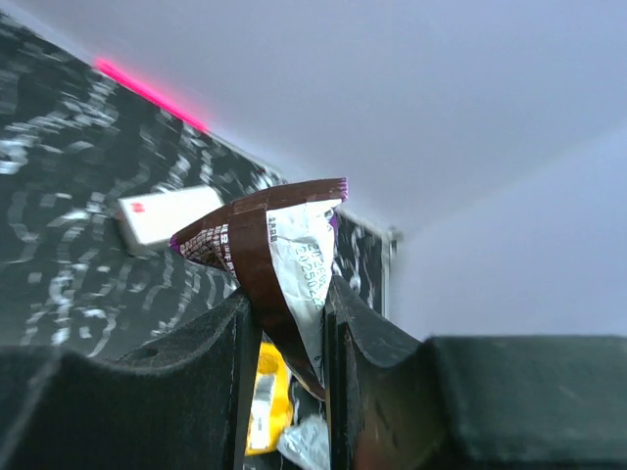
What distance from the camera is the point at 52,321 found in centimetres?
35.0

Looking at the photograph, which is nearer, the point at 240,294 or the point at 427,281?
the point at 240,294

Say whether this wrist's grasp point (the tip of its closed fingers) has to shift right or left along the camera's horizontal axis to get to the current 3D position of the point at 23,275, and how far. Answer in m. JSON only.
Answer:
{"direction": "left", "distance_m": 0.261}

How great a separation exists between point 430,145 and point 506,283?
9.07 inches

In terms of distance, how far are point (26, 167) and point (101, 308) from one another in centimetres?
16.7

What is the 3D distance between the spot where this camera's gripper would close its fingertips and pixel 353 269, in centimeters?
49.0

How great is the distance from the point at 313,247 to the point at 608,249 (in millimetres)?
481

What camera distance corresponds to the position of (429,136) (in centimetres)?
57.6

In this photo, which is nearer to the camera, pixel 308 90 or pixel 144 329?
pixel 144 329

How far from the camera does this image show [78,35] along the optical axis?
1.597ft

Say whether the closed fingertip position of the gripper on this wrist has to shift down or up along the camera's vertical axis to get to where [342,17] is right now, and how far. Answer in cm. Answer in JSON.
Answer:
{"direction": "up", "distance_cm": 27.9}

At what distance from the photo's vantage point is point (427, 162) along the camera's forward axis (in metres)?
0.615

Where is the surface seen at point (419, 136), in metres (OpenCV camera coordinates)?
(0.158, -0.153, 0.577)

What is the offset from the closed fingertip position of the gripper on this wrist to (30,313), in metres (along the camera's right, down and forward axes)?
(-0.247, 0.051, 0.193)

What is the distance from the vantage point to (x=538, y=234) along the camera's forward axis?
0.531 metres

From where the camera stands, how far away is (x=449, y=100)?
52.6 centimetres

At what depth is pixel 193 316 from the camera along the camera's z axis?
1.426ft

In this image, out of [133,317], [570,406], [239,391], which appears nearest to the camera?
[570,406]

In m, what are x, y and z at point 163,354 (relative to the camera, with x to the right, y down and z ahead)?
(-0.028, 0.021, 0.070)

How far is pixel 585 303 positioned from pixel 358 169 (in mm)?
364

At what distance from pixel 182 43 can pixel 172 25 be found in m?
0.023

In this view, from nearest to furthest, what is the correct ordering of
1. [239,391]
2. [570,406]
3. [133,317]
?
1. [570,406]
2. [239,391]
3. [133,317]

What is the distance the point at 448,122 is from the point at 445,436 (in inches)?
22.83

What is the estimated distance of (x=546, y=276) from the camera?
1.615 feet

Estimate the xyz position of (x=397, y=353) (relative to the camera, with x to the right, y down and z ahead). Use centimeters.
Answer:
(1.6, 2.2, 7.2)

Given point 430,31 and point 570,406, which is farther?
point 430,31

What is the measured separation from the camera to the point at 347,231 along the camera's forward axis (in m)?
0.667
